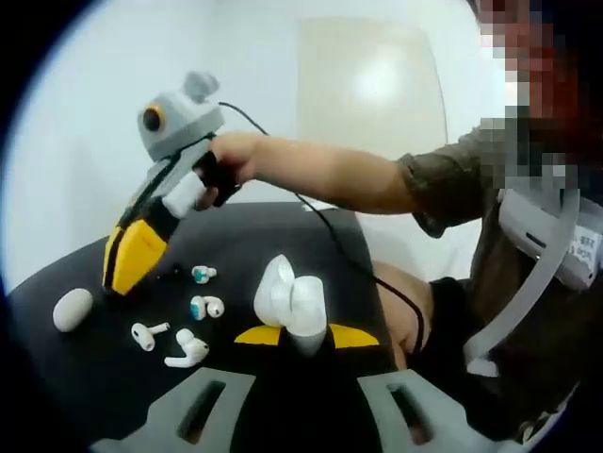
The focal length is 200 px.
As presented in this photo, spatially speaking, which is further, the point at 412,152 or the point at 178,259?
the point at 412,152

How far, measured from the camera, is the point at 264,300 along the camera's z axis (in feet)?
0.328

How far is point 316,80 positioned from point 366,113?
23.0cm

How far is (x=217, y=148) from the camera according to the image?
0.147 metres

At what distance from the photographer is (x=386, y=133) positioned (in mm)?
626

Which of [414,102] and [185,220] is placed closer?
[185,220]

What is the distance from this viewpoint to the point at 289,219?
0.446 metres

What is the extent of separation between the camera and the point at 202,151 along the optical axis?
0.130 meters

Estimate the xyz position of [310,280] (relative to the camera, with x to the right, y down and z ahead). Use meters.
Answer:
(0.002, 0.028, 0.118)

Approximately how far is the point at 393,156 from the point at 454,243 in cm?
46.8

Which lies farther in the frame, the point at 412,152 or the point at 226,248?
the point at 412,152

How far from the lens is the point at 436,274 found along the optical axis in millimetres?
755

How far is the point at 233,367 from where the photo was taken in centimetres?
6.4

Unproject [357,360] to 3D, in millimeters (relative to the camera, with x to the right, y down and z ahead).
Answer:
(22, 55, 72)

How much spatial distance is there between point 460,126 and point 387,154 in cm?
39.2

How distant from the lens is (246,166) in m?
0.190

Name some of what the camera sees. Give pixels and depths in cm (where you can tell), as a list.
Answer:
- open white charging case [272,298]: 9.9 cm
- closed white case [73,309]
- black tabletop [283,236]: 32.7 cm

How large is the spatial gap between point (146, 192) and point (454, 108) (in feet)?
3.240
